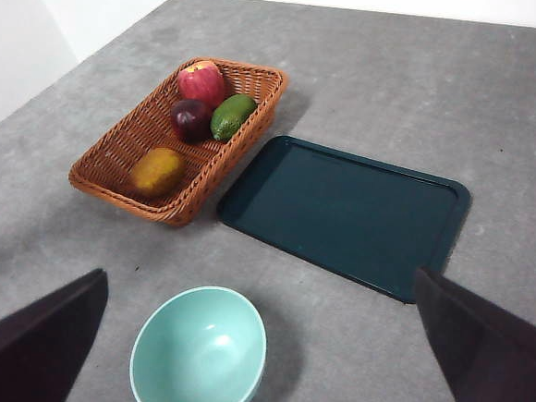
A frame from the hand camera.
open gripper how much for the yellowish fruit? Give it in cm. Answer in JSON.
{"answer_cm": 7.1}

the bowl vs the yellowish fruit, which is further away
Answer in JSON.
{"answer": "yellowish fruit"}

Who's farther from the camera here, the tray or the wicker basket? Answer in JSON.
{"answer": "wicker basket"}

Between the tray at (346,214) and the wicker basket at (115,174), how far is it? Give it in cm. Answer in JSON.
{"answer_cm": 32.7}

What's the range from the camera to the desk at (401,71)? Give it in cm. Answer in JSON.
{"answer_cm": 64.6}

